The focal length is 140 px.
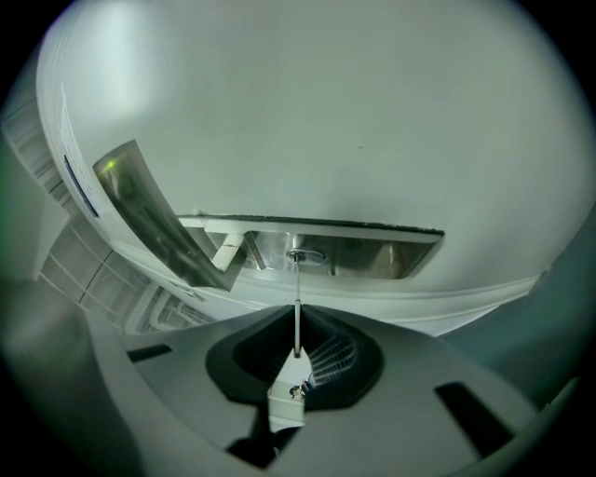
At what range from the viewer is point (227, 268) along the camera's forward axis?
129 mm

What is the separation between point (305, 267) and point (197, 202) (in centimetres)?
12.4

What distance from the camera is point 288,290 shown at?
8.49 inches

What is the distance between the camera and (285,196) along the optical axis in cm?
9.6

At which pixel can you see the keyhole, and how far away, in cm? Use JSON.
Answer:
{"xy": [306, 255], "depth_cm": 13.1}

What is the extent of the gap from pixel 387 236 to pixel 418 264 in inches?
2.49

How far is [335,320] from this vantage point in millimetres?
79

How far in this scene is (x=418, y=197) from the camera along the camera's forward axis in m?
0.08

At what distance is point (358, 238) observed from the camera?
10.6 centimetres

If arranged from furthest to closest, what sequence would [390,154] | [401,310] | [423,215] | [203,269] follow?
[401,310] → [203,269] → [423,215] → [390,154]

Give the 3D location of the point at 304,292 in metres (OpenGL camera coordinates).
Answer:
(0.008, -0.084, -0.206)

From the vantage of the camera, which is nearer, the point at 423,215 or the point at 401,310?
the point at 423,215

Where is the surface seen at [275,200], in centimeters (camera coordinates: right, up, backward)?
(-1.8, 2.6, -10.0)

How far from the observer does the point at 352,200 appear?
0.09 m

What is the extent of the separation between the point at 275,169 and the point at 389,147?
6.8 centimetres

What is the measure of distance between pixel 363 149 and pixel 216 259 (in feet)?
0.50

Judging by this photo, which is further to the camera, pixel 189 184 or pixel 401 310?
pixel 401 310

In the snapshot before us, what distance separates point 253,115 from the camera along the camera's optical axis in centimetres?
6.0

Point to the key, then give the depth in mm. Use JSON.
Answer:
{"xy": [296, 312], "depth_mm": 100}
